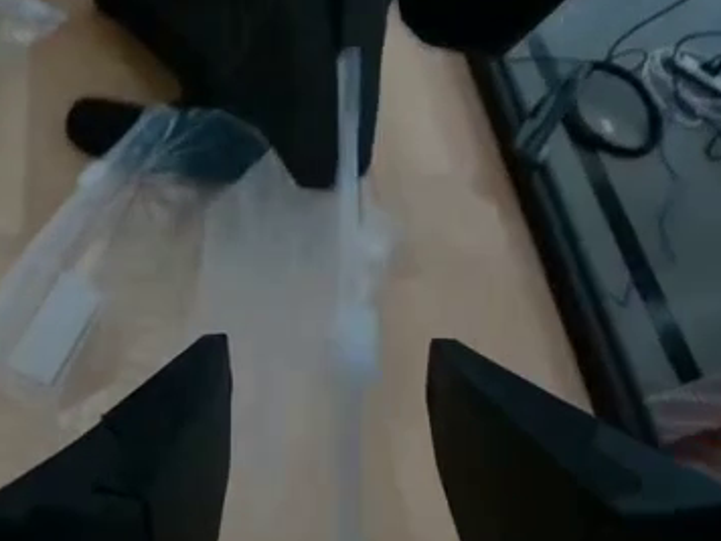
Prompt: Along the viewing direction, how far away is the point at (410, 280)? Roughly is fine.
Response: 38 cm from the camera.

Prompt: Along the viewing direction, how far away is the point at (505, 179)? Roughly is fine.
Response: 45 cm from the camera.

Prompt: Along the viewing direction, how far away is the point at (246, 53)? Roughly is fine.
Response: 14 cm from the camera.

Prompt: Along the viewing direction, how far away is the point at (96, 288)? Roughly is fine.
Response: 30 cm from the camera.

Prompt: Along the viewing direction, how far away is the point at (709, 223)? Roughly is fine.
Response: 176 cm from the camera.

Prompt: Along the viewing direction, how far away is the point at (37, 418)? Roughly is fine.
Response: 26 cm from the camera.

